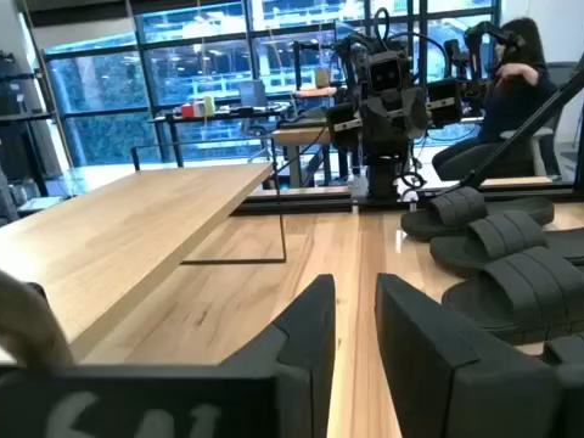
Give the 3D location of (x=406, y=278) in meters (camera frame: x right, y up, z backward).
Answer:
(0.148, -0.076, -0.495)

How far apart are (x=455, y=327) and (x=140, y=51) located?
484.0 centimetres

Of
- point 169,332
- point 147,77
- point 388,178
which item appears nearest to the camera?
point 169,332

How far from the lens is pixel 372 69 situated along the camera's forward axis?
1.836 feet

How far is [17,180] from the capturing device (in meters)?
3.952

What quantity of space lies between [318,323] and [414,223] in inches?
22.17

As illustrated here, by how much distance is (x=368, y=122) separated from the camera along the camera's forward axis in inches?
21.92

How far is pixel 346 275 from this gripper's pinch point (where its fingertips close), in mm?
421

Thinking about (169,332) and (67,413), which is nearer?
(67,413)

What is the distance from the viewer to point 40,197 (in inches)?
165.53

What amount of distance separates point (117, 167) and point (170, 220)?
4731 millimetres

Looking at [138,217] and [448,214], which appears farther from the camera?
[448,214]

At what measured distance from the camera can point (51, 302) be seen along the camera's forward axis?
0.705 feet

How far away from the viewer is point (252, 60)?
4.075 m

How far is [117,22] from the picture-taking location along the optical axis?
424.0 centimetres

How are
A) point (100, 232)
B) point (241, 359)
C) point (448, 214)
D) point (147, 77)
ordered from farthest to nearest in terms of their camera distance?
point (147, 77) → point (448, 214) → point (100, 232) → point (241, 359)

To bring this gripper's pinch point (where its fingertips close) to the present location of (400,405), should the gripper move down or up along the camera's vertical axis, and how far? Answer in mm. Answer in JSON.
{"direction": "down", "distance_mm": 19}

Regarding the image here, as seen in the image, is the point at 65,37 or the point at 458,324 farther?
the point at 65,37

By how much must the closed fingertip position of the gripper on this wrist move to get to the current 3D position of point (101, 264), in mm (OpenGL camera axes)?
(-138, -9, -148)

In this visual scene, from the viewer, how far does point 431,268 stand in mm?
512

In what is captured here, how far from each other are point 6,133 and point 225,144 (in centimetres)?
204.0

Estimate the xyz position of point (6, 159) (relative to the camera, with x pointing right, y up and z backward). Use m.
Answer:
(-2.665, 0.553, -3.875)

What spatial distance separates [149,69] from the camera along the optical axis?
4.311 metres

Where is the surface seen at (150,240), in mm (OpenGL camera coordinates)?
(-101, -15, -291)

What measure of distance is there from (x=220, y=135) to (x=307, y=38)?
137.6 centimetres

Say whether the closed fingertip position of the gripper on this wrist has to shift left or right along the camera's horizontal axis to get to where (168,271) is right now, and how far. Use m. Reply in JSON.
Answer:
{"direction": "left", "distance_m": 0.098}

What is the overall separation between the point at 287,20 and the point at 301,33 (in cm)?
17.7
